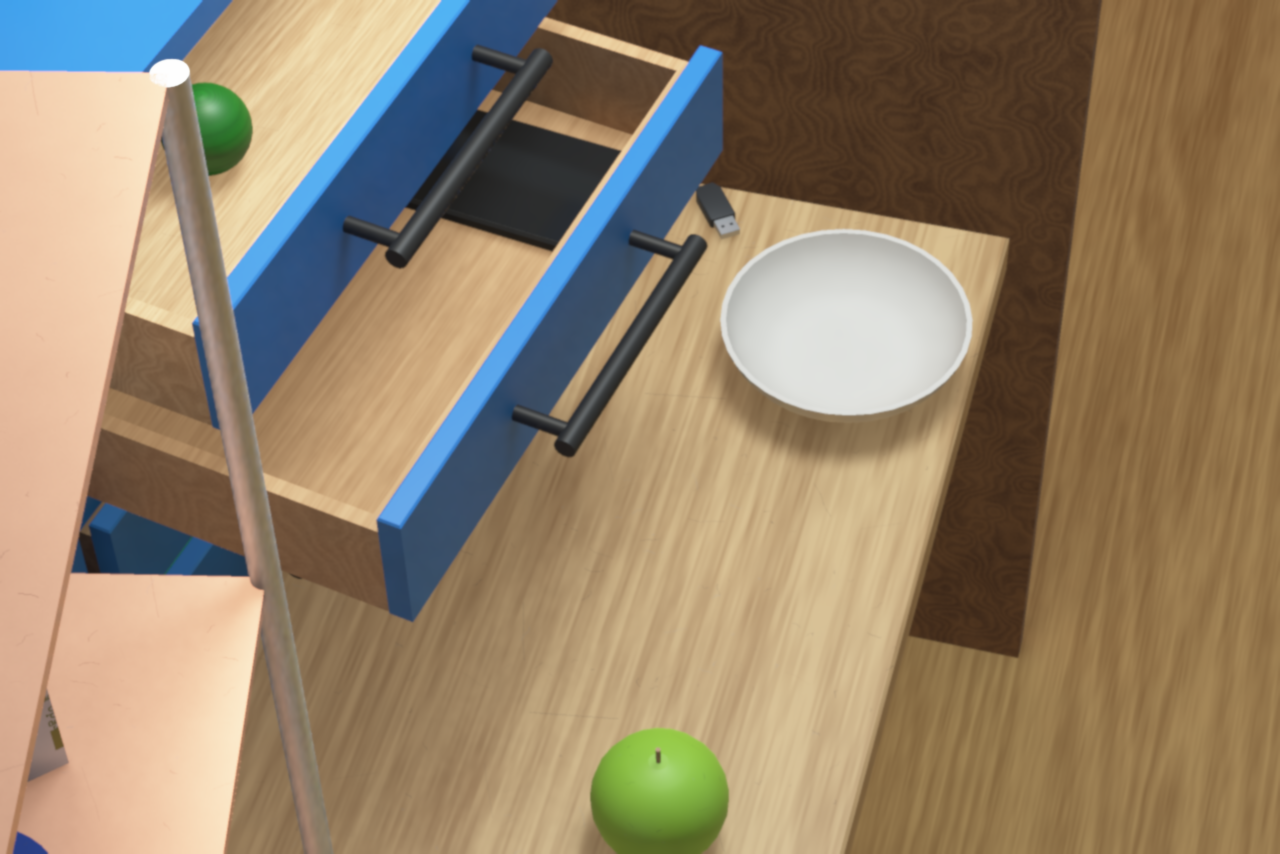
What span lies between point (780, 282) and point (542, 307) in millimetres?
370

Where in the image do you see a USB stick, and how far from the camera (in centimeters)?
(717, 210), 177.4 centimeters

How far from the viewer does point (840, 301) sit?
1728mm

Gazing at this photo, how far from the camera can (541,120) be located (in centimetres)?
155.0

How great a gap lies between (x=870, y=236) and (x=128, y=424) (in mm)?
527

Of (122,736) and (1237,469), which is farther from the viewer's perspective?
(1237,469)

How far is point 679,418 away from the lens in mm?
1681

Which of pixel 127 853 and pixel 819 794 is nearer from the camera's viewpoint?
pixel 127 853

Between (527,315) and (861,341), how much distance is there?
38.1cm

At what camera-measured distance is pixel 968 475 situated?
238.2cm

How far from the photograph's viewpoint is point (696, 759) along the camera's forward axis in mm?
1463

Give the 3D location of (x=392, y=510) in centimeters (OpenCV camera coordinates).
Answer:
(-10.6, 3.6, 130.0)

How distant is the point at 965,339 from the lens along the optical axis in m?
1.67

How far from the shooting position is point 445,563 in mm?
1359

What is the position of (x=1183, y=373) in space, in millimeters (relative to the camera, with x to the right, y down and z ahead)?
(493, -49, 2745)

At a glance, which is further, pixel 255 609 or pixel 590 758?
pixel 590 758

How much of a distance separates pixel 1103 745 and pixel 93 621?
139.8 cm

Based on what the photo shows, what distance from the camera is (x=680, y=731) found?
148.3 centimetres
